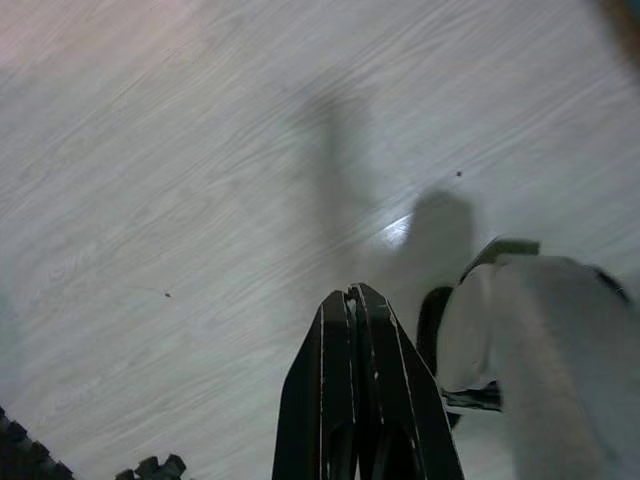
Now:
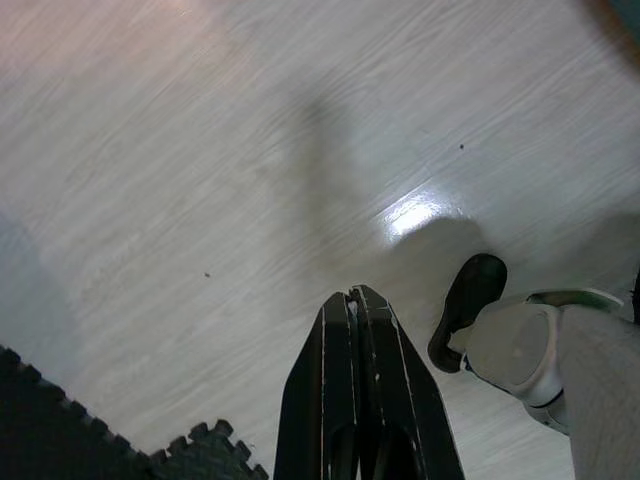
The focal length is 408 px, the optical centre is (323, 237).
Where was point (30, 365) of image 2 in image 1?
out of view
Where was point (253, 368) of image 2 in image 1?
[212, 402]
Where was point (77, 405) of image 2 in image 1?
[16, 426]
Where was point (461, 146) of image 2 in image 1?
[458, 173]
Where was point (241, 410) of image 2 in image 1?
[196, 446]
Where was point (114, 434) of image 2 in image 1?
[55, 462]
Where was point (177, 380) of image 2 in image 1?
[128, 407]
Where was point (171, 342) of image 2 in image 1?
[124, 365]
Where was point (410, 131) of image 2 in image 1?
[402, 152]
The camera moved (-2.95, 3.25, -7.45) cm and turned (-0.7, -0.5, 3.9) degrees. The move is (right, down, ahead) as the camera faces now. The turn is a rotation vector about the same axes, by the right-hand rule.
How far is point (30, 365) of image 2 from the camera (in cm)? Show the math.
Same point in image 1: out of view, so can't triangulate
Depth by eye ≈ 84.2 cm
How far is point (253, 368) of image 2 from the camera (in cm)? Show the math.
Same point in image 1: (212, 402)
Lens distortion: small
Without the rotation = (212, 402) rotated by (0.7, 0.5, -3.9) degrees = (228, 403)
Disparity in y = 403 - 368 = 35 px
Pixels from centre = 403 - 237 = 166 px
Depth = (focal length * move down - pixels from centre * move ahead) / disparity = (408 * 3.25 - 166 * (-7.45)) / 35 = (1326 - (-1236.7)) / 35 = 2562.7 / 35 = 73.2 cm
